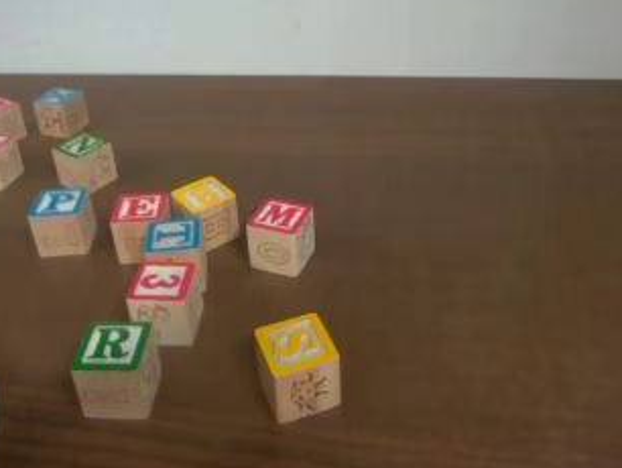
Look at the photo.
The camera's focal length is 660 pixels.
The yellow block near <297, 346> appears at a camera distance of 292mm.
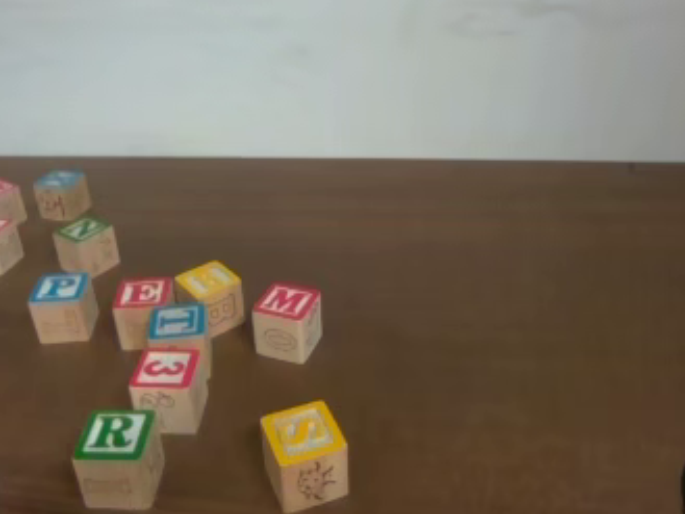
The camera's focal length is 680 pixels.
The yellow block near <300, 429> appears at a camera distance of 294mm.
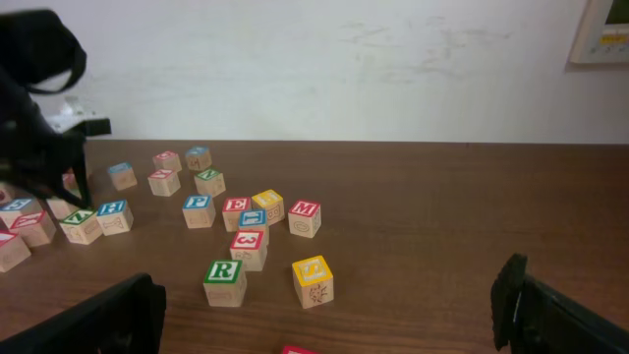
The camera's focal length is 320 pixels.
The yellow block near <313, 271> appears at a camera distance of 292mm.
